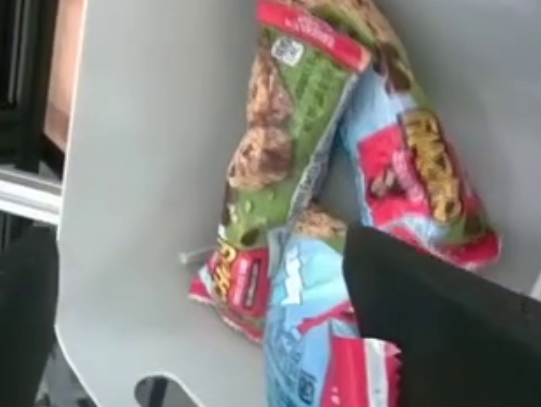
Q: Depth reading at pixel x=352, y=7 in centimeters? Return JSON.
A: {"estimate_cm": 16.8}
Q: Depth reading at pixel x=175, y=260 in centimeters? Return JSON.
A: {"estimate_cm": 22.5}
Q: Depth reading at pixel x=214, y=397 in centimeters? Return JSON.
A: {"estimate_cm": 20.7}
Q: Depth reading at pixel x=7, y=318 in centimeters? Return JSON.
A: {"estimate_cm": 7.4}
Q: Depth reading at pixel x=270, y=216 in centimeters? Return JSON.
A: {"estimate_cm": 20.1}
Q: Depth reading at pixel x=389, y=162 in centimeters? Return JSON.
A: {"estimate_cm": 17.1}
Q: How far does the camera sit from pixel x=482, y=114 in centimeters? Return JSON.
A: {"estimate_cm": 17.3}
